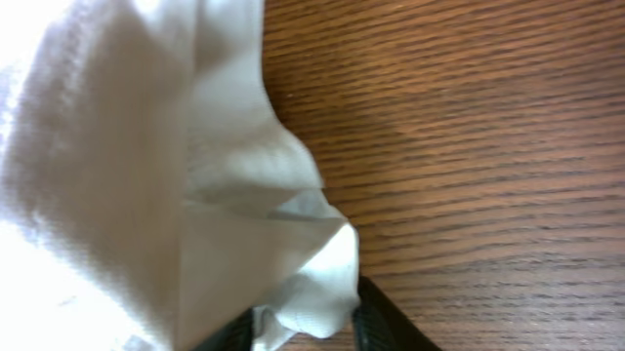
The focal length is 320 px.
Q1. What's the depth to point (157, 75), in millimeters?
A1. 89

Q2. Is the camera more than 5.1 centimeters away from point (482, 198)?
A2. yep

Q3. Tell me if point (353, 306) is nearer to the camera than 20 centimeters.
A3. yep

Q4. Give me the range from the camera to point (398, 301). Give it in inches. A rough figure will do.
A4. 4

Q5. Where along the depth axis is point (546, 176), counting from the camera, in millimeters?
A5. 86

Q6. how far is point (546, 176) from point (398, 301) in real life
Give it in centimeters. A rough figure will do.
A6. 5

